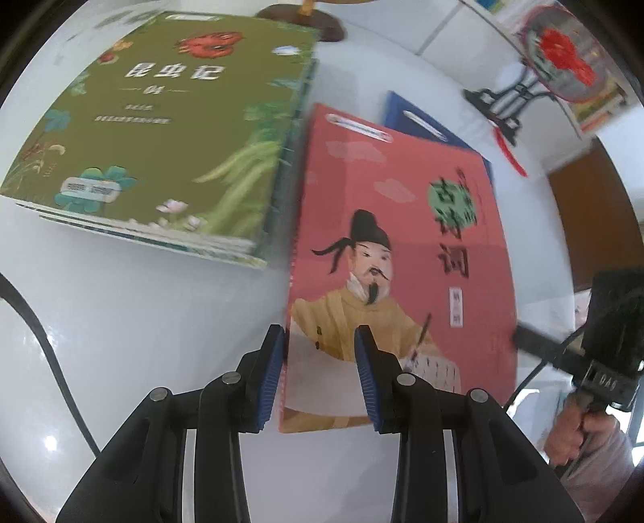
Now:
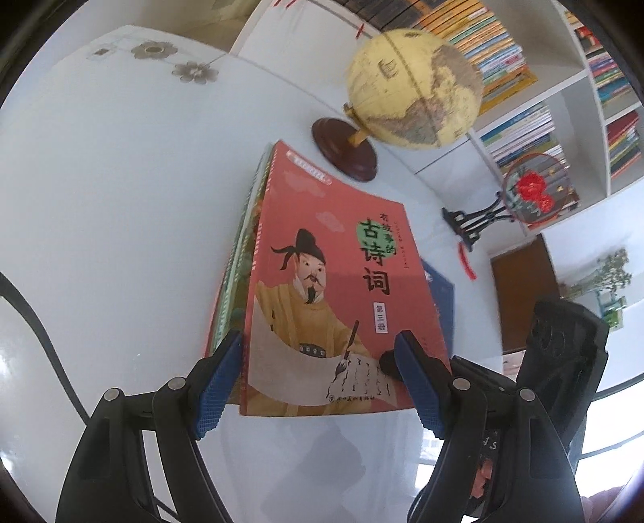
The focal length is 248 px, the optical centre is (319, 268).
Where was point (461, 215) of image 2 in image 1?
[487, 95]
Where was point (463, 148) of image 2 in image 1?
[461, 16]
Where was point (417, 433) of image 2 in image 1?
hidden
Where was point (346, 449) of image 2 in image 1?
[205, 369]
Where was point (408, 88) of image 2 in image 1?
out of view
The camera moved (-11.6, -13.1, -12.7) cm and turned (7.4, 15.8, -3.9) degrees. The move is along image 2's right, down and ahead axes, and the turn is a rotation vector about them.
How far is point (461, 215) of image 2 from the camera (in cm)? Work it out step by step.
Match in image 1: (487, 95)
Lens distortion: too large to triangulate
Depth ≈ 55.4 cm
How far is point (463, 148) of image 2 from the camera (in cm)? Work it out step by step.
Match in image 1: (461, 16)
Lens distortion: too large to triangulate
Depth ≈ 44.4 cm
